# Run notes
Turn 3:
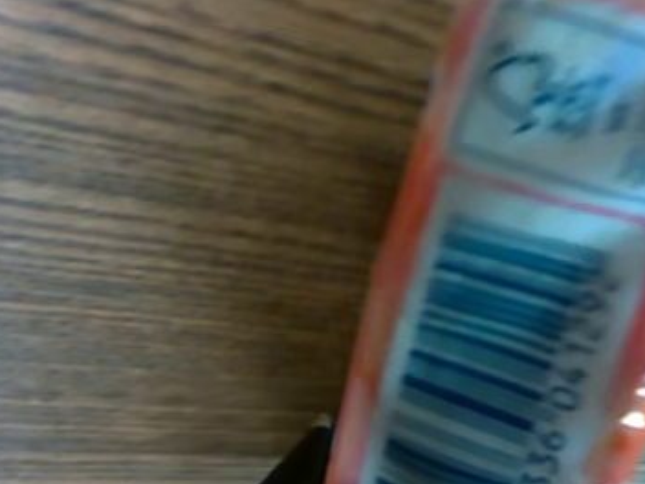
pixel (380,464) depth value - 6.1 centimetres
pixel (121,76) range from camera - 8.0 centimetres
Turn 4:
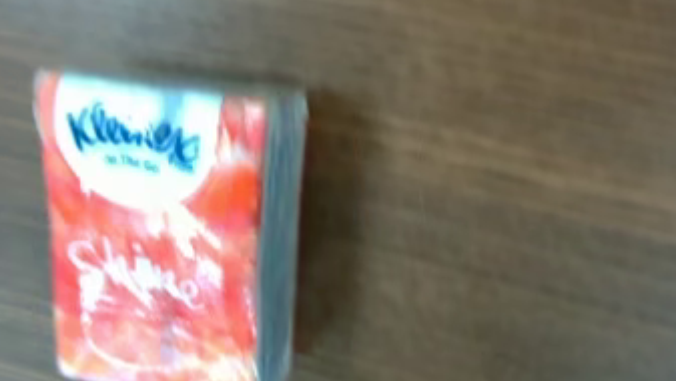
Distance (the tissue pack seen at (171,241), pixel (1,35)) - 7.5 centimetres
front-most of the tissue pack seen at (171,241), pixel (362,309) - the tissue pack seen at (171,241)
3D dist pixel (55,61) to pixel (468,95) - 10.0 centimetres
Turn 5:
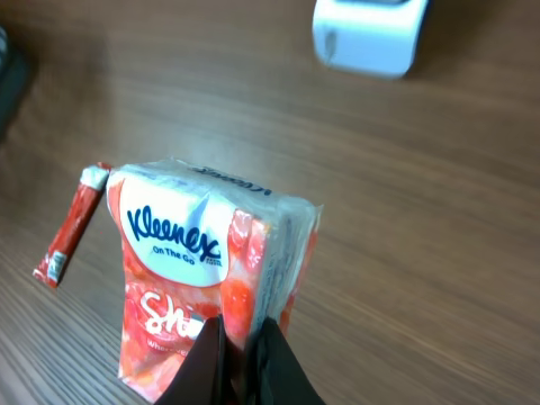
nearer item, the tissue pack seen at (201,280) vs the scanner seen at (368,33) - the tissue pack
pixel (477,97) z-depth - 32.4 centimetres
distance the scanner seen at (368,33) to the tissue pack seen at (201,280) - 29.0 centimetres
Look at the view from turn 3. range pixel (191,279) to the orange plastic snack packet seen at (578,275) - 5.6 centimetres
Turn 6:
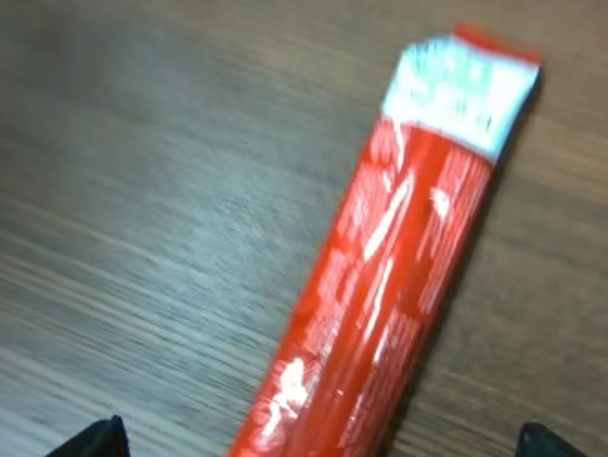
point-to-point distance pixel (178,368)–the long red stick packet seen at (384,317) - 5.2 centimetres
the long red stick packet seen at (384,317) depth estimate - 12.5 centimetres
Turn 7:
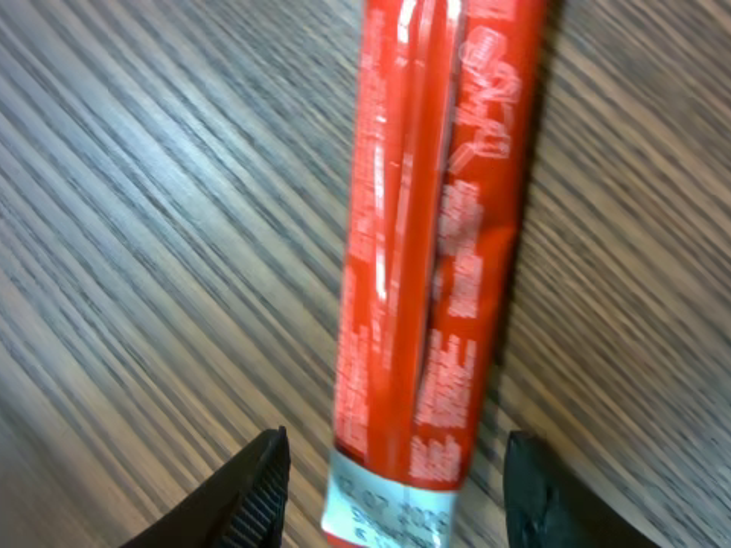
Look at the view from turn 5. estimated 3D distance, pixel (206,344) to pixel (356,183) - 27.8 centimetres
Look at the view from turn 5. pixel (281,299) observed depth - 9.3 centimetres
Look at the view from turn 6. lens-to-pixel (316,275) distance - 13.4 centimetres
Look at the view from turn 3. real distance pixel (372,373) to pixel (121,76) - 4.9 centimetres
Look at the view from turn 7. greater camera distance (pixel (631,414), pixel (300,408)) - pixel (300,408)
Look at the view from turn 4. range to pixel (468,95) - 14.1 centimetres
